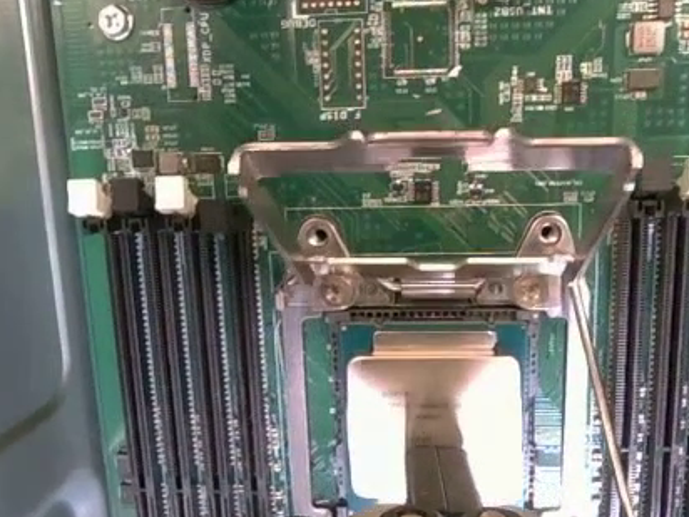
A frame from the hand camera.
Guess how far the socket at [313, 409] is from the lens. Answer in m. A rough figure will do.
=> 0.17
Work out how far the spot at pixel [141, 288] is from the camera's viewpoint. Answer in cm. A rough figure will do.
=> 17
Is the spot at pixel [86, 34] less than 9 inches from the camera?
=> yep
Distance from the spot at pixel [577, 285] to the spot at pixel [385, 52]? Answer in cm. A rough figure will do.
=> 7
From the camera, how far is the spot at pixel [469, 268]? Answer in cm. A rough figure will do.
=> 15
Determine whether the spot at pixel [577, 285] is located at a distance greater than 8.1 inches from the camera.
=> nope
